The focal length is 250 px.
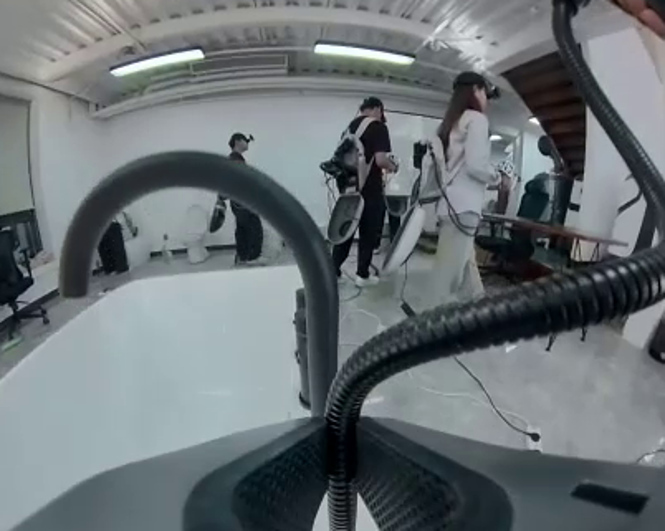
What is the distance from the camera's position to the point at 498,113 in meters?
3.623

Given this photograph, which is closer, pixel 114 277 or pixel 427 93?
pixel 114 277

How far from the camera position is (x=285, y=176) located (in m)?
3.773

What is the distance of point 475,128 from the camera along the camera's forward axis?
3.761ft

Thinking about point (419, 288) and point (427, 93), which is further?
point (427, 93)

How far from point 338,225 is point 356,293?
1.975 ft

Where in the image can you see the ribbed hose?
[503,315]

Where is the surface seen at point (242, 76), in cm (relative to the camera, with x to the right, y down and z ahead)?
(-123.3, -264.7, 300.7)

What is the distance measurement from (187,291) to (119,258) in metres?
3.241

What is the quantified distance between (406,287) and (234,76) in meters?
3.568

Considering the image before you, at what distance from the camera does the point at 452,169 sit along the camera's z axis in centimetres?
127.5

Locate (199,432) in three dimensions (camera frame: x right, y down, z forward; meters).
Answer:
(-0.468, 0.565, 0.687)

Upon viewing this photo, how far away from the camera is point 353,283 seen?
2395mm

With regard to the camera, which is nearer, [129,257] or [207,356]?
[207,356]

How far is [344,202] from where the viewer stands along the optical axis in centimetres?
203.4

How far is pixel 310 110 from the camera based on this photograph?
3.595 meters

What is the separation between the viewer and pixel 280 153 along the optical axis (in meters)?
3.683

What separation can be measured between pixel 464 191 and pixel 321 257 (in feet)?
4.570
